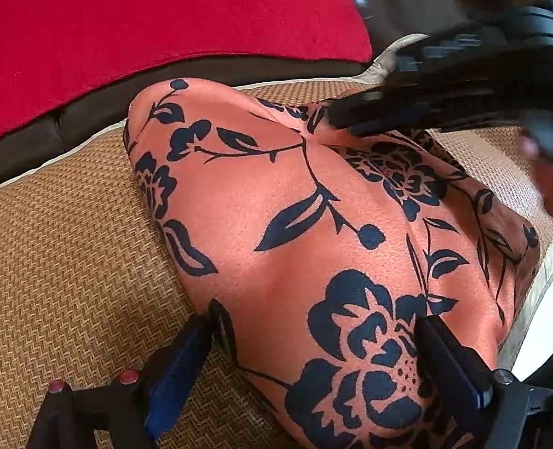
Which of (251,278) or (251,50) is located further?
(251,50)

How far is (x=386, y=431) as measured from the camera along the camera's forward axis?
79 millimetres

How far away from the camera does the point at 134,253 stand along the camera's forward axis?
18.5 cm

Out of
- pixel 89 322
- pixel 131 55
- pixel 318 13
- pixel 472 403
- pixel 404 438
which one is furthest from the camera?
pixel 318 13

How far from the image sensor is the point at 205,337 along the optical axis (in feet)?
0.355

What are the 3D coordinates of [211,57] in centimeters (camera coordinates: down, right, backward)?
(-29.8, -12.5, -43.8)

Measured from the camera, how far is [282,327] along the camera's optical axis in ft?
0.332

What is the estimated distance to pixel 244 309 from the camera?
0.360ft

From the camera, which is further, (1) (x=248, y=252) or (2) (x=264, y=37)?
(2) (x=264, y=37)

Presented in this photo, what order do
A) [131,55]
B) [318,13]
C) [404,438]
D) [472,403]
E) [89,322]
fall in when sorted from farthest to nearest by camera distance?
[318,13]
[131,55]
[89,322]
[404,438]
[472,403]

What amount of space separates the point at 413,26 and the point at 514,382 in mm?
1004

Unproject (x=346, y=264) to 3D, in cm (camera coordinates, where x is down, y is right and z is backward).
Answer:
(1.5, 2.7, -10.6)

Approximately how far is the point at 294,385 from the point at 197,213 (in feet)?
0.273

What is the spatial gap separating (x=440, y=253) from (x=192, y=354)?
123 mm

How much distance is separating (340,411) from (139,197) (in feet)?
0.697

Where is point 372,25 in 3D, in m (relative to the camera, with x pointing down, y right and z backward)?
(-0.575, 0.248, -0.626)

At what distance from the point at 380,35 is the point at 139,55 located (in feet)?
2.126

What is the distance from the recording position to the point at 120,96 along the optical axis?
1.271ft

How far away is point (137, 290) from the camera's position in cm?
16.7

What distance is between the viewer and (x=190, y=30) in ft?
1.297

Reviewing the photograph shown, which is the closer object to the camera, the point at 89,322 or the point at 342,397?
the point at 342,397

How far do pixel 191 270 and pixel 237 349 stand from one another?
4.0 cm

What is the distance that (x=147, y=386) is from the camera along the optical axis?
7.1 centimetres
